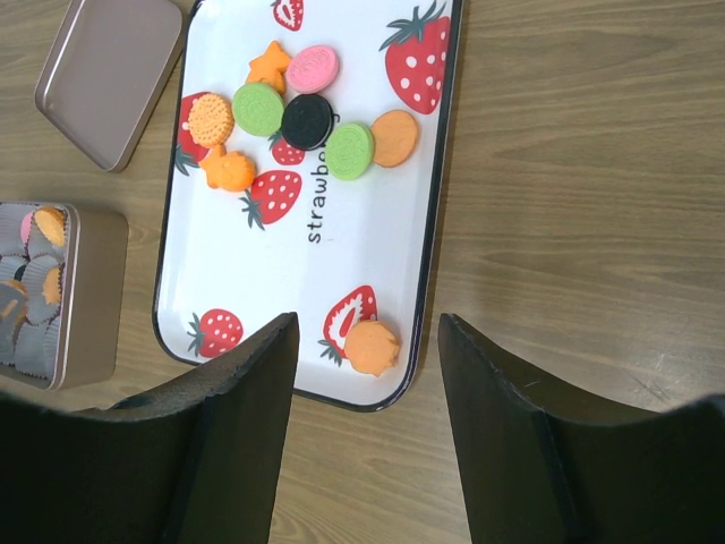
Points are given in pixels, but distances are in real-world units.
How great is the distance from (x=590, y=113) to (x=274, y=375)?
10.66 inches

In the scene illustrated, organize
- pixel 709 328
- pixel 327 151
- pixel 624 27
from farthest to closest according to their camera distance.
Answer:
pixel 327 151 → pixel 624 27 → pixel 709 328

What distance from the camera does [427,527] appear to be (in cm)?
32.2

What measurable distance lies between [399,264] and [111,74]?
1.333 feet

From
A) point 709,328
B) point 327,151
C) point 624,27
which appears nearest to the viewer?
point 709,328

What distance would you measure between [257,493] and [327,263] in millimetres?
264

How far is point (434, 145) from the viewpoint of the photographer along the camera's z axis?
319mm

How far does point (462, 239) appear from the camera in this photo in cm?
31.6

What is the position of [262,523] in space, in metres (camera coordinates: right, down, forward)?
(-0.025, 0.059, 0.106)

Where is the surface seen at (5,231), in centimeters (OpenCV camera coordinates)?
(-41.3, -5.1, 49.9)

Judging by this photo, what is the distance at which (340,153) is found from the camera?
344 millimetres

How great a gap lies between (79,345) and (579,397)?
0.475 metres

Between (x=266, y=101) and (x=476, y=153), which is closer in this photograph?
(x=476, y=153)

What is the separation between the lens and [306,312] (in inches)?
14.38

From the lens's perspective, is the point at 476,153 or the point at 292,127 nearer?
the point at 476,153

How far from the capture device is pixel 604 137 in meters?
0.280

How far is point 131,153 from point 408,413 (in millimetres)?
386

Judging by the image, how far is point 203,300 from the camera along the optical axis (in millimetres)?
412

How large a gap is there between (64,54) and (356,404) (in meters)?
0.544

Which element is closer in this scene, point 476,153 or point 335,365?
point 476,153

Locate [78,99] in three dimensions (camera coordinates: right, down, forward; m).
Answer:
(-0.337, -0.206, 0.510)

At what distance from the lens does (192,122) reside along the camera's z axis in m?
0.409

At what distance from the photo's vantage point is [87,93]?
1.650 ft
